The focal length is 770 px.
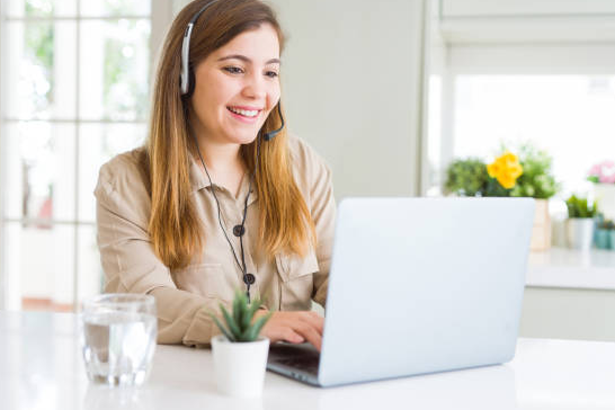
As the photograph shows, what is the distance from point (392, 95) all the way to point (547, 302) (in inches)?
31.7

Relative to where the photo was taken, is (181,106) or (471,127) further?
(471,127)

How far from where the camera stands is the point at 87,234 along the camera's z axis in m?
5.36

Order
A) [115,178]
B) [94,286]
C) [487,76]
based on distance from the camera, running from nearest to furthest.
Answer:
[115,178]
[487,76]
[94,286]

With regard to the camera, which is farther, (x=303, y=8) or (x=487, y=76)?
(x=487, y=76)

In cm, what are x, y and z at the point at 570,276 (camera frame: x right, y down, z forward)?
(79, 21, 231)

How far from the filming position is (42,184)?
5.89 m

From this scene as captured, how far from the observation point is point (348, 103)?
2507 millimetres

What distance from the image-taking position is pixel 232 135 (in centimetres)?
152

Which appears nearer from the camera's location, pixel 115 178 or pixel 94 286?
pixel 115 178

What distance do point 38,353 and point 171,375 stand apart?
238 millimetres

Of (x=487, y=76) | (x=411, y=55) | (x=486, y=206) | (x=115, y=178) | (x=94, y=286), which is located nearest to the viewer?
(x=486, y=206)

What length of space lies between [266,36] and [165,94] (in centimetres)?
24

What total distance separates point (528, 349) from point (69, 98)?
18.5 feet

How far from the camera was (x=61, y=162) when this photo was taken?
610 cm

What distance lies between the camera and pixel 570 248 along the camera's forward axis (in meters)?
2.72

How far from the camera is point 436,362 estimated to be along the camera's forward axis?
1.05 metres

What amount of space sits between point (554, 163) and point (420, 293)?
2164mm

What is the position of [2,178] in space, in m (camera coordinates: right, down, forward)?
(-1.11, -0.10, 2.79)

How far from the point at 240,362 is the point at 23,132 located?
95.3 inches

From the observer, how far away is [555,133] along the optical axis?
3005 millimetres

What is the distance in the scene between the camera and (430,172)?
2.57m

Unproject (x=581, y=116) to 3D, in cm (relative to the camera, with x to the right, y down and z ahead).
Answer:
(107, -34, 299)
